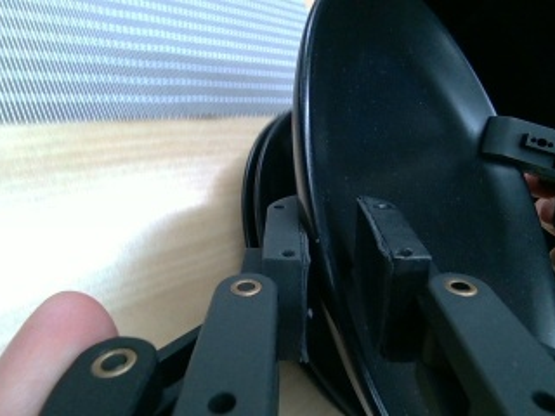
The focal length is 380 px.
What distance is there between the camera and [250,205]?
0.182m

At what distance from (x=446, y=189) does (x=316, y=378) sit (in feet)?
0.384

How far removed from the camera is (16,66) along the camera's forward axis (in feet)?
0.574

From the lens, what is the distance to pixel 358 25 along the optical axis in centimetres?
17.7

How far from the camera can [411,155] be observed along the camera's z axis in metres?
0.186

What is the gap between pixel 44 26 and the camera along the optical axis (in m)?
0.193

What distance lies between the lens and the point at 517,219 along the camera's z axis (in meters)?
0.203

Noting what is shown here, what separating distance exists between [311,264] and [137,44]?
0.194 meters

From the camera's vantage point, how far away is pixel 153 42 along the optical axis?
23.1 centimetres

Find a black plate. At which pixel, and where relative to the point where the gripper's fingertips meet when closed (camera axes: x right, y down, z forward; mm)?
[398,156], offset (43, -32, 67)

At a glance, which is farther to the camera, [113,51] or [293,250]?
[113,51]

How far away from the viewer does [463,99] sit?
0.718 ft

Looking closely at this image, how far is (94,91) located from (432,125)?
0.177 m

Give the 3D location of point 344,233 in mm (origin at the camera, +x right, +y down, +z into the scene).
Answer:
(23, 8, 125)

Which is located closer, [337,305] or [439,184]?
[337,305]

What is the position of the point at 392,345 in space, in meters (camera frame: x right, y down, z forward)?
(0.025, 0.029, 0.079)

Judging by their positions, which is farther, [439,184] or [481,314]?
[439,184]

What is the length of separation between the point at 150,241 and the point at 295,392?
98mm
